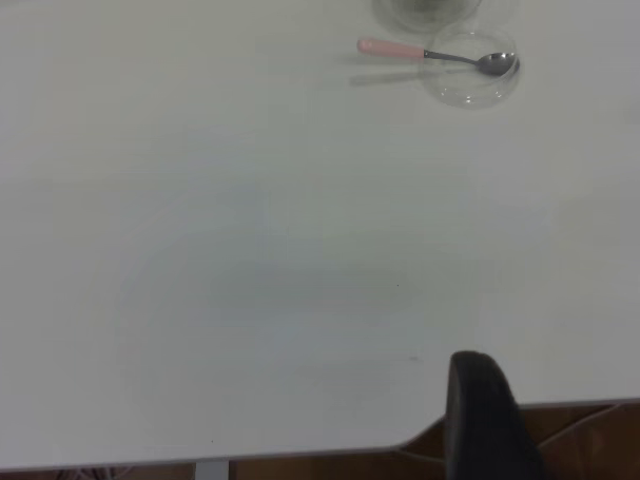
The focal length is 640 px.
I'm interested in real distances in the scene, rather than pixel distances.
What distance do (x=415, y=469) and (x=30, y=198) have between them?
0.787 meters

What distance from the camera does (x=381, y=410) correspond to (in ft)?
1.497

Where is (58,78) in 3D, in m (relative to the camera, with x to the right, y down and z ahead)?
(-0.239, -0.148, 0.603)

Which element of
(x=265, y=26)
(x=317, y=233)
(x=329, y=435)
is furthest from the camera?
(x=265, y=26)

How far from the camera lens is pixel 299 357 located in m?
0.476

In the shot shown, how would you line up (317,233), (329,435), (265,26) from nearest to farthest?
(329,435)
(317,233)
(265,26)

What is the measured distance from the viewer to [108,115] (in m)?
0.582

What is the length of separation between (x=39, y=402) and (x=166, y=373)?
9.1 cm

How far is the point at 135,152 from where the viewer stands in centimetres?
56.3

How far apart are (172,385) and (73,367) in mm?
76

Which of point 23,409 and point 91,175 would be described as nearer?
point 23,409

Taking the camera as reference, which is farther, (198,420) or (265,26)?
(265,26)

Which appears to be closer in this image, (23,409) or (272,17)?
(23,409)

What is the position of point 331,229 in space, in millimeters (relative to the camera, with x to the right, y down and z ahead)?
(9, -9, 523)

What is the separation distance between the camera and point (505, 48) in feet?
1.960

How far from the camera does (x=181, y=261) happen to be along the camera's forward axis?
515mm

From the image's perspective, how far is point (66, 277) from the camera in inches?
20.17

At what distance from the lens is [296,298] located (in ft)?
1.631

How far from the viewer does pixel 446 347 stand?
47.5 centimetres

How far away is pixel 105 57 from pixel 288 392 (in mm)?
363

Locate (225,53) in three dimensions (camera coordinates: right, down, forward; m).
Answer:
(-0.088, -0.174, 0.610)

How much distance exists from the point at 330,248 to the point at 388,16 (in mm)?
252

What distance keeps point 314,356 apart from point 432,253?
0.125 meters
